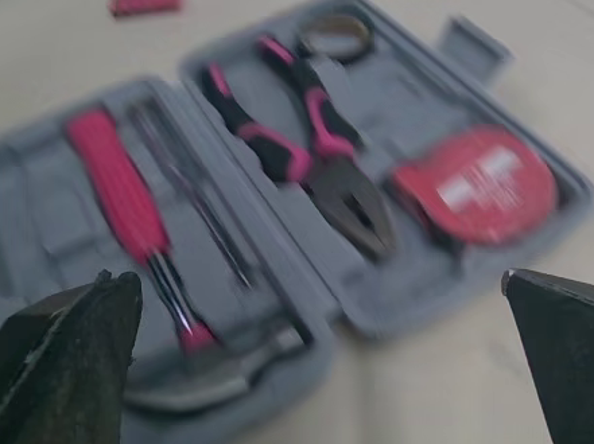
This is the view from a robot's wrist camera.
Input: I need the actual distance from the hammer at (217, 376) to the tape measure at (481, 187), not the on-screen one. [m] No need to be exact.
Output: About 0.14 m.
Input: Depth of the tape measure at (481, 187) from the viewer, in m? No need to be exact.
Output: About 0.23 m.
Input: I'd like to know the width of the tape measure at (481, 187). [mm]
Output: About 60 mm.
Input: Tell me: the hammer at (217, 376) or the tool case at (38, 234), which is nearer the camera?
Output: The hammer.
